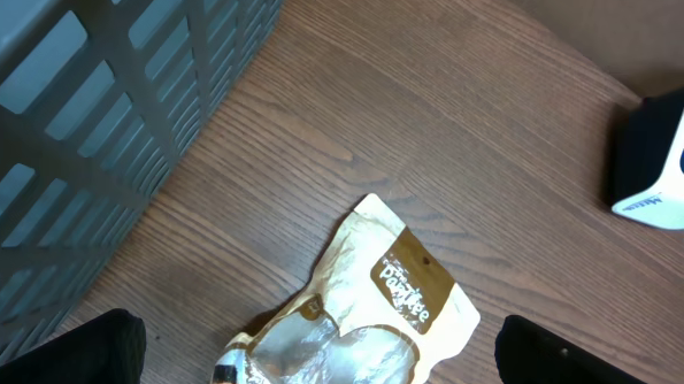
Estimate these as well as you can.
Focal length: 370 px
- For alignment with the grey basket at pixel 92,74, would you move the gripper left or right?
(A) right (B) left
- (B)
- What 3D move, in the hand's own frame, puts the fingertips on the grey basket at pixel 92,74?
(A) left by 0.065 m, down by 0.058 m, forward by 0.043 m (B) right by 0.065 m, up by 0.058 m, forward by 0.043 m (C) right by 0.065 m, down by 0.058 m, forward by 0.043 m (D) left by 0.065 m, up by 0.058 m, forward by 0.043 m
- (D)
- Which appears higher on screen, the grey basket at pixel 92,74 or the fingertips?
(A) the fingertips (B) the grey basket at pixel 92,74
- (B)
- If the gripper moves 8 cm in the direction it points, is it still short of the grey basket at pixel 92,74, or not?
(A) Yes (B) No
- (B)
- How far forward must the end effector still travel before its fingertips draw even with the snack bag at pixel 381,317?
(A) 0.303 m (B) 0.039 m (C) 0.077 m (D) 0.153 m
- (D)
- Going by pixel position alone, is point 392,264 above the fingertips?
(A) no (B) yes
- (B)
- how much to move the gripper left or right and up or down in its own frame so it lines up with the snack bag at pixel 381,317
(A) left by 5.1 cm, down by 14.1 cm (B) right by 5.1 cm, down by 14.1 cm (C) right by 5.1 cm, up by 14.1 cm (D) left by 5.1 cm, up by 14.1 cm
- (B)
